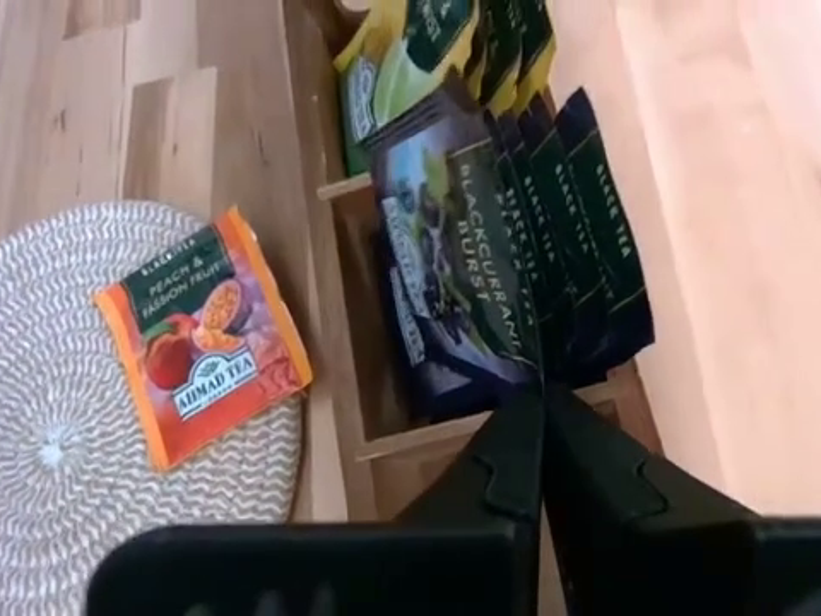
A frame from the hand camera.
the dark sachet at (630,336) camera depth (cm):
11.9
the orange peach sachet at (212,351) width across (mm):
66
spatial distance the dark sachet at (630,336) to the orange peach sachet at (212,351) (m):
0.151
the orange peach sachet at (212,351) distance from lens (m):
0.197
